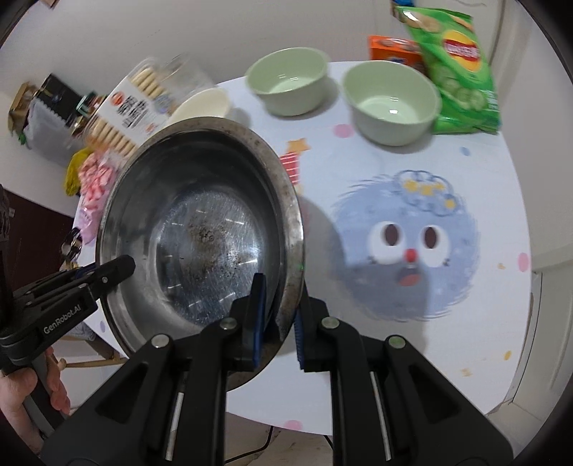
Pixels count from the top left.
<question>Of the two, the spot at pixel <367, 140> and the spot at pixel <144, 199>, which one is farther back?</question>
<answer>The spot at pixel <367, 140> is farther.</answer>
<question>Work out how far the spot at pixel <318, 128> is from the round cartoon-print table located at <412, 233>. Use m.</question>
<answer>That's roughly 0.176m.</answer>
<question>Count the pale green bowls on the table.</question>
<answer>There are two pale green bowls.</answer>
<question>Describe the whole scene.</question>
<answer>A black gripper holds a large dark metal vessel over a white table printed with a blue cartoon face. Pale green bowls, a bright green packet and an orange packet sit along the far side of the table. More household items are cluttered at the left, and part of a person's hand shows at the lower left edge.</answer>
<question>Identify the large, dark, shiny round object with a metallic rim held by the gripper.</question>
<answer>It is a dark metal bowl or pan.</answer>
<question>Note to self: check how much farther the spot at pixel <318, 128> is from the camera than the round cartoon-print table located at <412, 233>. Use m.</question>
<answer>About 0.069m further away.</answer>
